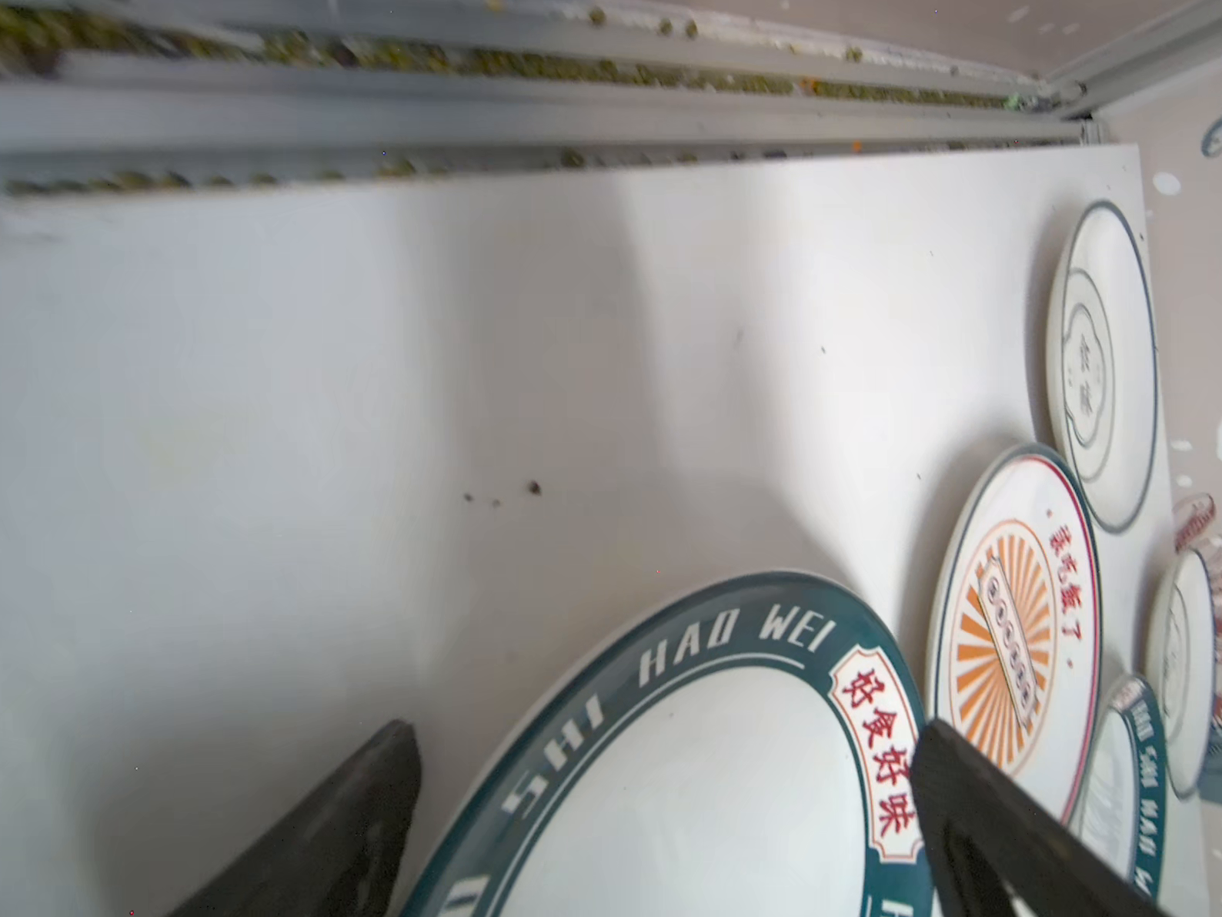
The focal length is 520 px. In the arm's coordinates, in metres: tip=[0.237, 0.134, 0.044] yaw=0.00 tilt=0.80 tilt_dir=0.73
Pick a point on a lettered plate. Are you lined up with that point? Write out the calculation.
Lettered plate: pixel (699, 785)
Spot straight below the gripper: (614, 710)
Error right in the image ≈ 0.030 m
Error up in the image ≈ -0.028 m
Image right, in the arm's axes = (cos(yaw), sin(yaw)) = (cos(0.00), sin(0.00)) = (1.000, 0.000)
Image up, in the arm's axes = (-sin(yaw), cos(yaw)) = (0.000, 1.000)
Move = error right × image right + error up × image up = 0.030 × (1.000, 0.000) + (-0.028) × (0.000, 1.000) = (0.030, -0.028) m
Goal = tip + move = (0.237, 0.134) + (0.030, -0.028) = (0.267, 0.106) m
Length of the move = √(0.030² + (-0.028)²) = 0.041 m
Lined up (within 0.02 m)? 0.041 ≥ 0.02, so no
